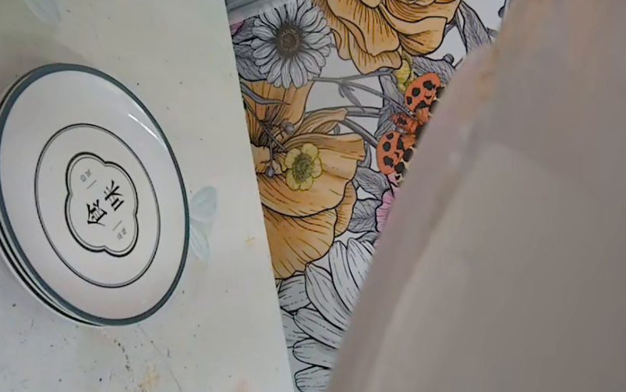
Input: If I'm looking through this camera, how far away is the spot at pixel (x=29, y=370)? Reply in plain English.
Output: 13.7 in, roughly.
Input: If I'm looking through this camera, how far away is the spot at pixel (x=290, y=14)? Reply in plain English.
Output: 29.8 in, roughly.
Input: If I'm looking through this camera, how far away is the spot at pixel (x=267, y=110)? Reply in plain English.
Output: 30.2 in, roughly.
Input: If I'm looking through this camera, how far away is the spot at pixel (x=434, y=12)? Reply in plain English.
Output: 26.7 in, roughly.
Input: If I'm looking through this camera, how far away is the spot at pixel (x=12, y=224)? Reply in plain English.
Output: 13.3 in, roughly.
